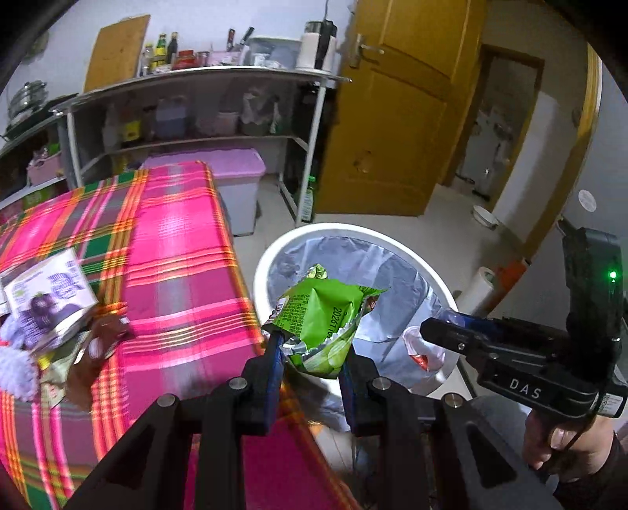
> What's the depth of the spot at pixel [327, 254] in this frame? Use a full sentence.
The spot at pixel [327, 254] has a depth from the camera of 33.7 cm.
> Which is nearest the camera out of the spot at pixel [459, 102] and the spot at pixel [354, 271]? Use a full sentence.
From the camera's viewpoint, the closer of the spot at pixel [459, 102] and the spot at pixel [354, 271] is the spot at pixel [354, 271].
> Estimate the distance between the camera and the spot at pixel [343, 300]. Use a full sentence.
The spot at pixel [343, 300] has a depth from the camera of 10.5 cm.
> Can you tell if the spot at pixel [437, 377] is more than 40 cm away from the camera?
No.
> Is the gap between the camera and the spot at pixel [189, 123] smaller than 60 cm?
No.
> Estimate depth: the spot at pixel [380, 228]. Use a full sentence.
From the look of it, the spot at pixel [380, 228] is 130.8 cm from the camera.
